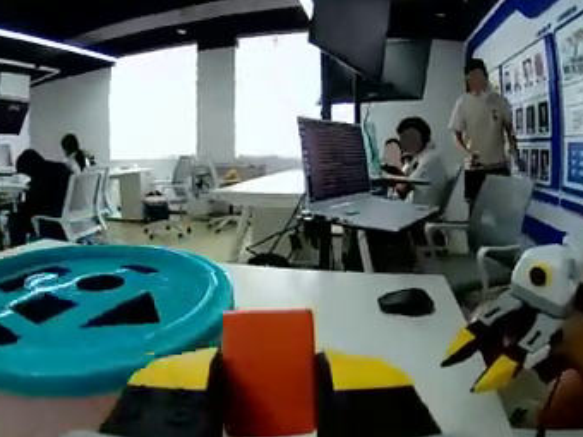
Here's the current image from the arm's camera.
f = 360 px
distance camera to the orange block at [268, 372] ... 0.1 meters.
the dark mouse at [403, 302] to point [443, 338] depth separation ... 0.1 meters.
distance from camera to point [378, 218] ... 0.9 meters.
